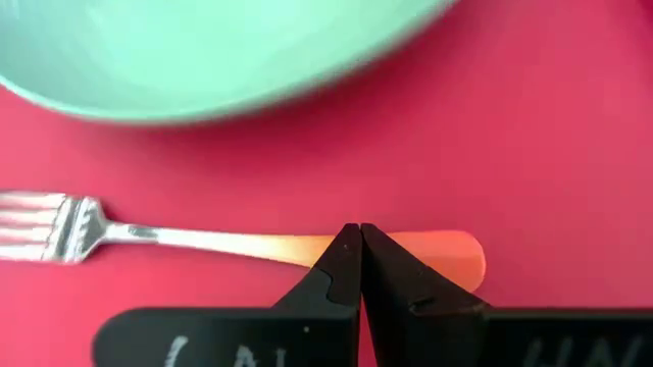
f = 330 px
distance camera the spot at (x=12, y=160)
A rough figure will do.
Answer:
Approximately 16 cm.
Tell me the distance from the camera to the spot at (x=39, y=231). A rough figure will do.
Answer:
Approximately 14 cm.
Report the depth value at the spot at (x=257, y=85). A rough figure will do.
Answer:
Approximately 14 cm.
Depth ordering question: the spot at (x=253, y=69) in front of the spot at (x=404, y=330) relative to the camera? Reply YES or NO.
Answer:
NO.
